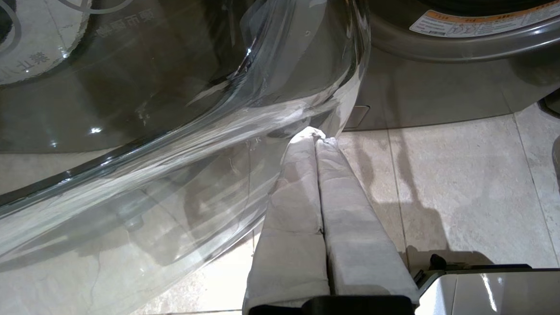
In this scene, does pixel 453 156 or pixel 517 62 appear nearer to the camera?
pixel 517 62

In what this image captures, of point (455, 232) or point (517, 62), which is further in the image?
point (455, 232)

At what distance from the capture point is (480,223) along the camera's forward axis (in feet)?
2.265

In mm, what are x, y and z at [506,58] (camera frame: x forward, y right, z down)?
(491, 364, -158)

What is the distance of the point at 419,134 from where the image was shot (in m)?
0.759

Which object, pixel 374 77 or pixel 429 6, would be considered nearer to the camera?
pixel 429 6

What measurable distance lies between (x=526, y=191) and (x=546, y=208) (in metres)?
0.054

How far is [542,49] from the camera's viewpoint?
0.478 m

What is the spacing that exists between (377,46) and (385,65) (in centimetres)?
4.9

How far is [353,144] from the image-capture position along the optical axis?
0.751m

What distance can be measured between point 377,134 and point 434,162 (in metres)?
0.151

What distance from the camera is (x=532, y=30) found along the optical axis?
1.519ft

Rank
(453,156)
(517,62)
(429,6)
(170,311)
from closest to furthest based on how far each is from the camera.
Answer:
(429,6)
(517,62)
(170,311)
(453,156)

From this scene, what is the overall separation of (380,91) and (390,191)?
0.257 meters

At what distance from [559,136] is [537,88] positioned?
22.9 centimetres

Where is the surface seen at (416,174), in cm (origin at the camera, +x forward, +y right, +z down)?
(72.8, 32.2, 4.0)

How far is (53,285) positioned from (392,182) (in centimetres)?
76.9

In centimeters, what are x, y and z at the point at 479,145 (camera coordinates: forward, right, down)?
(75.1, 48.7, -3.0)

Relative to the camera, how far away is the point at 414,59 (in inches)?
18.64

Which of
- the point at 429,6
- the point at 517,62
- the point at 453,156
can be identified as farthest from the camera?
the point at 453,156

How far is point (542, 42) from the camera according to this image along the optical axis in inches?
18.39

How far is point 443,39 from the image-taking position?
1.556ft

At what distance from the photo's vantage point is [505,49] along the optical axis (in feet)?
1.569
